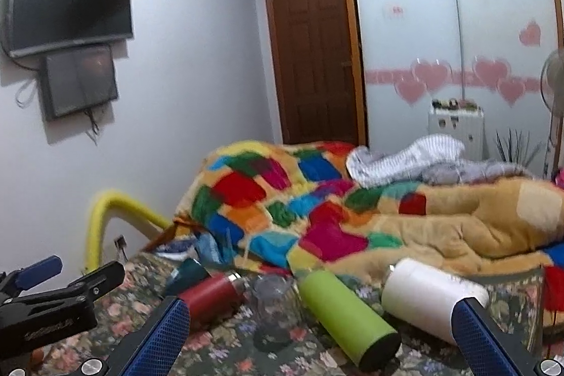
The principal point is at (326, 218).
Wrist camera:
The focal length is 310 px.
Using the camera axes x forward, y right, z down, what are the x, y, z coordinates of the red cylindrical flask in cm?
(46.5, -16.1, 12.7)
in camera coordinates (x forward, y right, z down), what is the position of the lime-green tube-shaped bottle? use cm.
(37.1, 4.5, 13.1)
